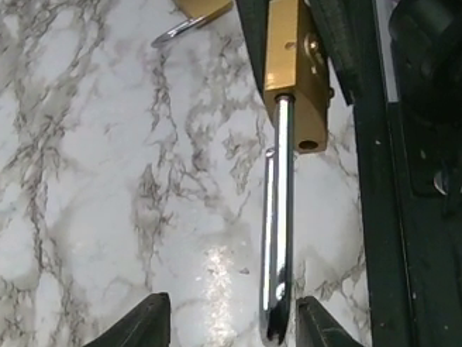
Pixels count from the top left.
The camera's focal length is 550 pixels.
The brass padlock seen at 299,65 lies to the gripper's right.
